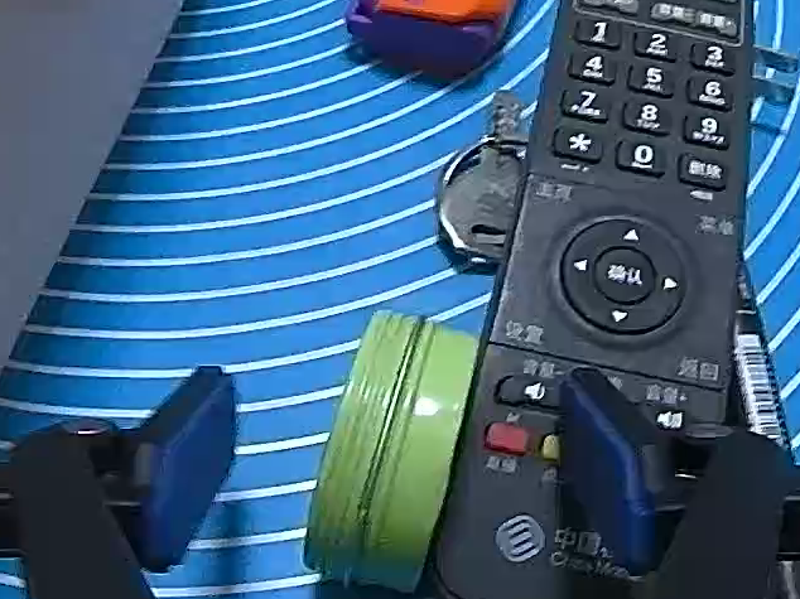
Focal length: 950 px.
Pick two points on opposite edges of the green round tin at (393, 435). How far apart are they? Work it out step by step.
Real size: about 4.4 cm
Endpoints: (356, 584), (423, 319)
Apparent size = sqrt((423 - 356)^2 + (584 - 319)^2) = 273 px
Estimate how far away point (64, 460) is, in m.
0.086
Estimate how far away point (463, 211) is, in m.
0.222
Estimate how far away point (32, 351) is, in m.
0.199
